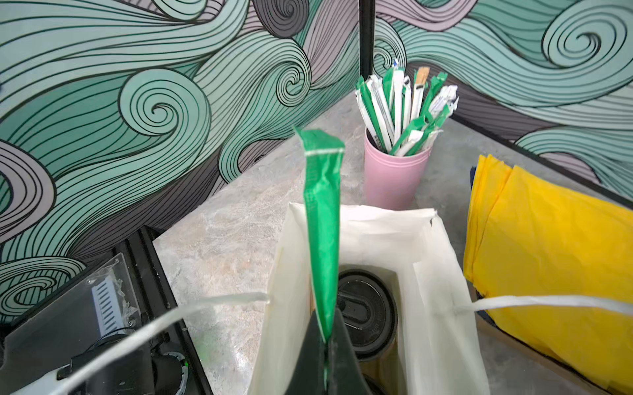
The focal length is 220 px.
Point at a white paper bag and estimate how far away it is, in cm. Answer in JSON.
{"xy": [399, 242], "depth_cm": 20.2}
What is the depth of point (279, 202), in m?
0.498
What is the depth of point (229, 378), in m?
0.348
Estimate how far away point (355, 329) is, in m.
0.235
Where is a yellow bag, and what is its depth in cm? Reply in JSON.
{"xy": [550, 239], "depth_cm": 32.4}
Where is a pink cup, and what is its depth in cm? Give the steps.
Position in the image: (392, 173)
Edge pixels: (364, 168), (420, 182)
Size in pixels = sqrt((420 - 364)^2 + (182 - 168)^2) = 58 px
True size: about 9.7 cm
Distance from the camera = focal length * true size / size in pixels = 220 * 9.7 / 58 = 36.8 cm
